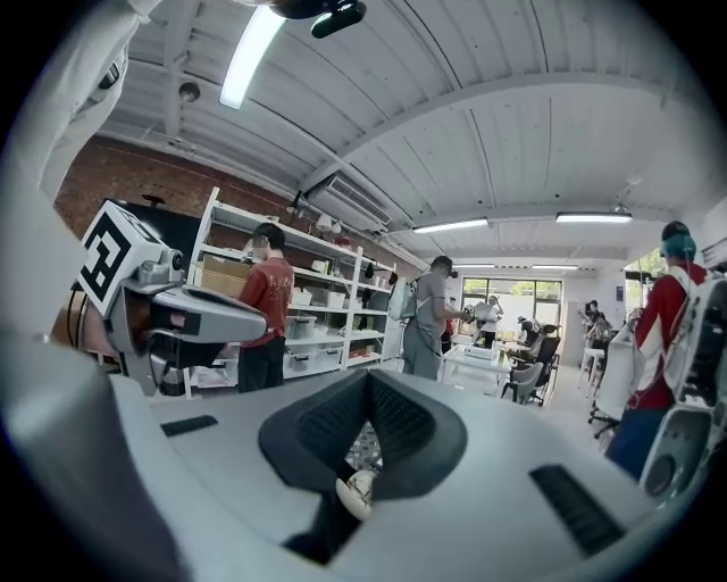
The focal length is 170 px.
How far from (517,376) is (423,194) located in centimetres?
265.7

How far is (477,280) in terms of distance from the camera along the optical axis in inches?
189.26

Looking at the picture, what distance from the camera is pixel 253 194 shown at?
1.90 metres

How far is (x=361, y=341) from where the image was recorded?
3145 millimetres

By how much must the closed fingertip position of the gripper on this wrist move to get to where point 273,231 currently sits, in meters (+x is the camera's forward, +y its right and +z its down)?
(0.939, -0.652, -0.424)

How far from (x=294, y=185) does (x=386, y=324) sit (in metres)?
2.92

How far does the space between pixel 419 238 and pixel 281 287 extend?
3.61 m

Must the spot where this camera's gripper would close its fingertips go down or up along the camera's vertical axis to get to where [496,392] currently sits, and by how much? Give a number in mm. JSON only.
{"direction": "down", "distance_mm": 833}

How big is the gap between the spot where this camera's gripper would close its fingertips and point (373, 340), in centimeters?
334.4

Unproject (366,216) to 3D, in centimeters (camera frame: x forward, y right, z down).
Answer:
(267.0, -5.0, -113.0)

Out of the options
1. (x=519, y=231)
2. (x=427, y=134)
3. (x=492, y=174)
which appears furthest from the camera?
(x=519, y=231)

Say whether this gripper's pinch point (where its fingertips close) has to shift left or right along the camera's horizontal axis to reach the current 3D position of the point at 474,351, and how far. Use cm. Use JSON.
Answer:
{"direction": "right", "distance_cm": 100.2}

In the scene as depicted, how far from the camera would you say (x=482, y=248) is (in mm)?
3747

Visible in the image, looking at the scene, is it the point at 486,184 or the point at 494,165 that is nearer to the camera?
the point at 494,165

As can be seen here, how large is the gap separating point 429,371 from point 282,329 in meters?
1.17

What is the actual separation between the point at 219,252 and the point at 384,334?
2.83 m

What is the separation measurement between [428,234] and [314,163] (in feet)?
9.03

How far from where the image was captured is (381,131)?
1.26 metres

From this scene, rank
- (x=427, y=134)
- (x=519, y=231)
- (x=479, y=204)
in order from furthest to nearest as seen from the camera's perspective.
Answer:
(x=519, y=231) > (x=479, y=204) > (x=427, y=134)

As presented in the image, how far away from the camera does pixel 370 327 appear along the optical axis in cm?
314.4

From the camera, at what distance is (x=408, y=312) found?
4.619ft

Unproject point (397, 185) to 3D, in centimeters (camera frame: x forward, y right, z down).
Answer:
(226.8, 40.3, -145.9)

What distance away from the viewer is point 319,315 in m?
2.74

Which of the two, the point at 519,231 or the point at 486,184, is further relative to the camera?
the point at 519,231

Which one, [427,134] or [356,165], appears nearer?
[427,134]

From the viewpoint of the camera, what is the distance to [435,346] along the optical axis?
4.261 ft

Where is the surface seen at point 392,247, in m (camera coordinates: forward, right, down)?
(3.806, 0.526, -0.875)
